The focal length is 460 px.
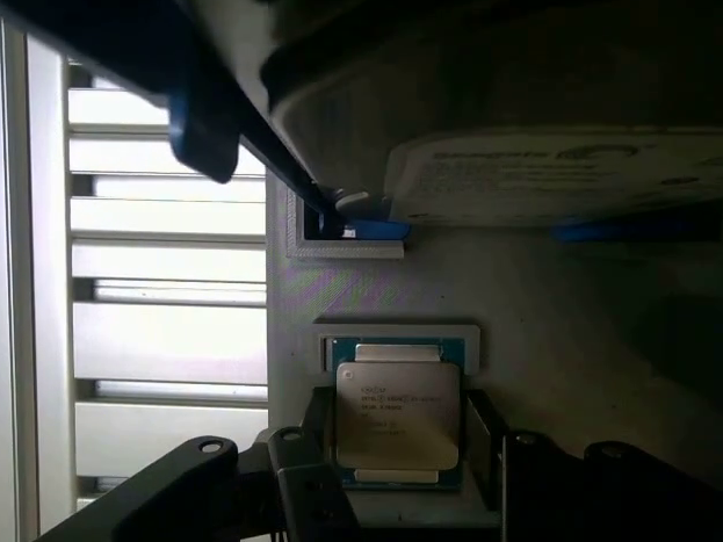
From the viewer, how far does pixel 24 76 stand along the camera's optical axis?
0.562 feet

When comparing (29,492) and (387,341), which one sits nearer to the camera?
(387,341)

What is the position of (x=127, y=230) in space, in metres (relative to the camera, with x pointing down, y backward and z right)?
(-0.016, -0.174, -0.090)

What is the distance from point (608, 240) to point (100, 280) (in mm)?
185

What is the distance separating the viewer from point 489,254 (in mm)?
164

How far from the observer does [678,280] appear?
0.162 meters

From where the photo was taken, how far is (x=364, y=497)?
0.166m

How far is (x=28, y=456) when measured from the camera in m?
0.180

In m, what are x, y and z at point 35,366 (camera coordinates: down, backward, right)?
(0.038, -0.178, -0.129)

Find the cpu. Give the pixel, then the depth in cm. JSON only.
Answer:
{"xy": [398, 417], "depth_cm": 15.0}

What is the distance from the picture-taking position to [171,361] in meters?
0.176

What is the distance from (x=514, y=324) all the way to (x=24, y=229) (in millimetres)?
190

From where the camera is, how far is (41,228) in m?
0.173

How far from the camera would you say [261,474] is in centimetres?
9.9

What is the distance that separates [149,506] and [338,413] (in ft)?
0.260

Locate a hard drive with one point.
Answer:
(569, 175)

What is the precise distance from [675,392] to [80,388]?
0.226 m
